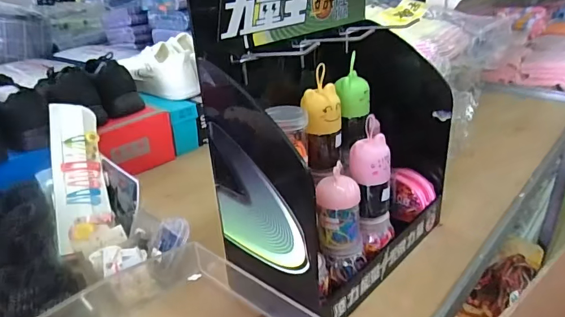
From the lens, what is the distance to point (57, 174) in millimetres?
668

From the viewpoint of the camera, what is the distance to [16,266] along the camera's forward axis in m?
0.500

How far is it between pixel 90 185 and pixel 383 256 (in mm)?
475

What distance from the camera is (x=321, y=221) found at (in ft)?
1.656

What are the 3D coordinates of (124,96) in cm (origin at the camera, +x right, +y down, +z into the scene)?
(-33.2, -13.0, 87.7)

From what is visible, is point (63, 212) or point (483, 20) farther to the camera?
point (483, 20)

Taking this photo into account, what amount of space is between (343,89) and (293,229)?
0.231 m

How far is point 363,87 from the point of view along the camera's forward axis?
0.563m

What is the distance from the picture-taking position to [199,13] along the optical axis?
1.334 ft

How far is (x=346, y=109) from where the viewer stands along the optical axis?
566 mm

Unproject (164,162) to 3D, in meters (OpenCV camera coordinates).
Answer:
(-0.250, 0.008, 0.884)

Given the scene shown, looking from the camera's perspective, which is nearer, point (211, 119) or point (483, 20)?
point (211, 119)

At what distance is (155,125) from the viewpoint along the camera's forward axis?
2.830 feet

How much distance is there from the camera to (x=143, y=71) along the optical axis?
3.200 feet

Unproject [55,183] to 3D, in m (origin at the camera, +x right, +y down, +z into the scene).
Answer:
(-0.355, 0.039, 0.658)

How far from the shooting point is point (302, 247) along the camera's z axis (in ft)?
1.348

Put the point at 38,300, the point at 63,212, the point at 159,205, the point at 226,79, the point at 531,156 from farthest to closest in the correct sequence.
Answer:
the point at 531,156
the point at 159,205
the point at 63,212
the point at 38,300
the point at 226,79

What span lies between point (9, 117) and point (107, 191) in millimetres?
192

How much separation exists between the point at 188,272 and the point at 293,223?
24.0 cm

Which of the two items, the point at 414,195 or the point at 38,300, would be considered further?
the point at 414,195

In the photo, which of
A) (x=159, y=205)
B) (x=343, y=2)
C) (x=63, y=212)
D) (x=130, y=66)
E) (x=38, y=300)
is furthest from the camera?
(x=130, y=66)

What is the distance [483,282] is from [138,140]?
1.105 meters

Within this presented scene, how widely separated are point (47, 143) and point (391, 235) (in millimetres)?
572
